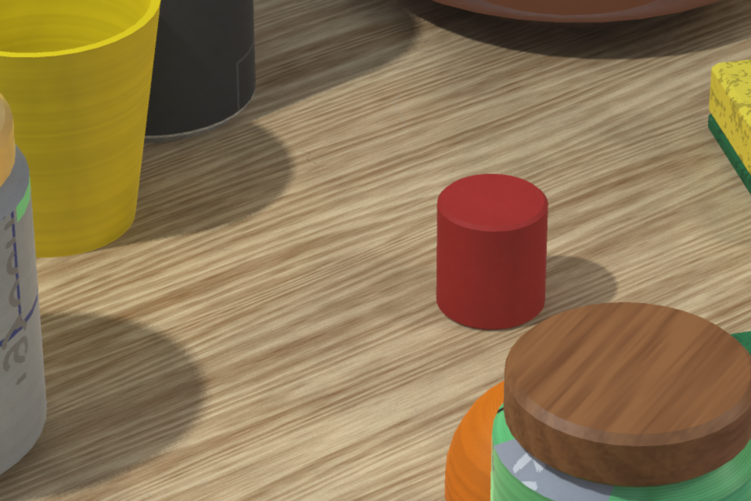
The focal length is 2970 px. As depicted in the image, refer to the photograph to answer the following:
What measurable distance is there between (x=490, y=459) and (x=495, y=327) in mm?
146

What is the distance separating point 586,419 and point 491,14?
418 mm

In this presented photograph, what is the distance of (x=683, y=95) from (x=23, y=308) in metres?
0.314

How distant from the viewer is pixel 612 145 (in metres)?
1.045

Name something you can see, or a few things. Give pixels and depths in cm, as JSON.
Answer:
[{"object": "cylinder", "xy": [491, 251], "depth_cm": 92.7}]

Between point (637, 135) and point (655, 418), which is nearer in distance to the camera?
point (655, 418)

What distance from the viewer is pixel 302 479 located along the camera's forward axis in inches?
34.45

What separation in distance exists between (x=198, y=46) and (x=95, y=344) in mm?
138

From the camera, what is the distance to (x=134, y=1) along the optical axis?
3.228 ft

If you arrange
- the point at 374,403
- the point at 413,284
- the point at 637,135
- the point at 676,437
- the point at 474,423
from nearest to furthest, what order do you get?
1. the point at 676,437
2. the point at 474,423
3. the point at 374,403
4. the point at 413,284
5. the point at 637,135

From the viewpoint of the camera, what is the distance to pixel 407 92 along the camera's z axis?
1.078m

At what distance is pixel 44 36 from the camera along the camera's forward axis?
1005 mm

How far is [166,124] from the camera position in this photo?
1.039 m

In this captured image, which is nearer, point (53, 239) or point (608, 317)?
point (608, 317)

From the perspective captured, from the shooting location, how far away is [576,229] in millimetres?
996

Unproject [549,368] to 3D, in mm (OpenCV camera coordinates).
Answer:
(41, 28, 705)

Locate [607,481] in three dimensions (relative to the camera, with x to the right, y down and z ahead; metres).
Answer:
(0.054, 0.053, 0.688)

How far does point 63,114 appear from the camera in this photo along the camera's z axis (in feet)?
3.101
